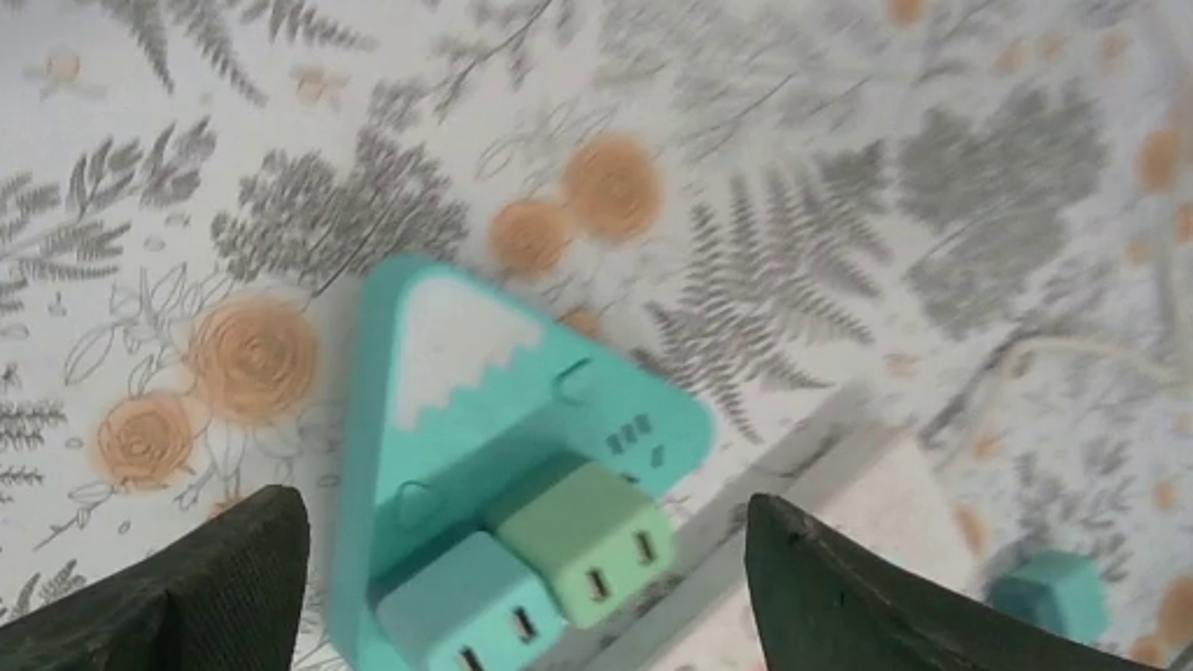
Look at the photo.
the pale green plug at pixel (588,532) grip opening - 1.5 inches
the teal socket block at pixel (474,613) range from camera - 9.7 inches
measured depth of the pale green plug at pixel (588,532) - 10.3 inches
